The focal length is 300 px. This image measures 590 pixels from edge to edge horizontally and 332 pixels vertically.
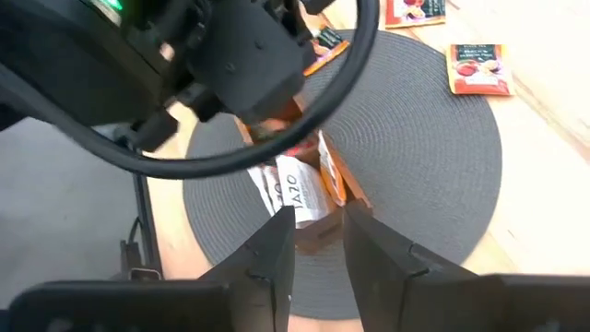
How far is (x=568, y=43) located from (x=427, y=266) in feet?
1.364

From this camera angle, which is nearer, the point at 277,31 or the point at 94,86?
the point at 94,86

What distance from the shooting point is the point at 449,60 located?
354mm

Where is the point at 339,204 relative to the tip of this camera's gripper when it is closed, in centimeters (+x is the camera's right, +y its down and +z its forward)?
(3.4, 1.6, 17.2)

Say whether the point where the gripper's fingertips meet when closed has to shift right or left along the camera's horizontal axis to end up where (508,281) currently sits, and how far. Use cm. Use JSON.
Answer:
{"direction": "right", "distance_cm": 1.6}

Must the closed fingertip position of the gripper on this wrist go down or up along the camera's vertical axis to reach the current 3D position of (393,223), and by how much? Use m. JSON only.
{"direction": "down", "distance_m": 0.038}

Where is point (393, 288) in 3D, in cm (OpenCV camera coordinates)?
(2.3, 2.7, 6.6)

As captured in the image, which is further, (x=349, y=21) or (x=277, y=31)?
(x=349, y=21)

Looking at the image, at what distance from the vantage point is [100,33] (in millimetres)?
85

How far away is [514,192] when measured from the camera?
0.282 meters

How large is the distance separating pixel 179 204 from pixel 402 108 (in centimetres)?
30.0

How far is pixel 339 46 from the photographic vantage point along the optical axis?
1.344 feet

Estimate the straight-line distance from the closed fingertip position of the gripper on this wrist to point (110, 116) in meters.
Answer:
0.091

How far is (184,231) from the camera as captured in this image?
1.188ft

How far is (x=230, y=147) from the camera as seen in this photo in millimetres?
395

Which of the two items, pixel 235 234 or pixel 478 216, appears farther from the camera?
pixel 235 234

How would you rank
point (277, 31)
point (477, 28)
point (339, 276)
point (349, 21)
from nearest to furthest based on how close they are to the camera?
point (277, 31), point (339, 276), point (477, 28), point (349, 21)

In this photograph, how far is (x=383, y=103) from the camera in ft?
1.181

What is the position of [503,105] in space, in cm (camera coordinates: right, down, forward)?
(22.9, -6.7, 31.9)

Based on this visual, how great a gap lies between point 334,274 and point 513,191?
190 mm

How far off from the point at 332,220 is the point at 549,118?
0.823ft

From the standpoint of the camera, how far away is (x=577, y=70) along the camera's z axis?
1.029 ft

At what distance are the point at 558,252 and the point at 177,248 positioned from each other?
381 mm

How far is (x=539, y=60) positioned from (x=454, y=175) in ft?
0.565

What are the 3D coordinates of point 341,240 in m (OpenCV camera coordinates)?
(0.051, 0.075, 0.308)

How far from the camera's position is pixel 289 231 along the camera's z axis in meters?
0.082

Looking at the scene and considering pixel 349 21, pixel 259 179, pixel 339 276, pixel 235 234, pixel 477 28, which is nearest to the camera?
pixel 259 179
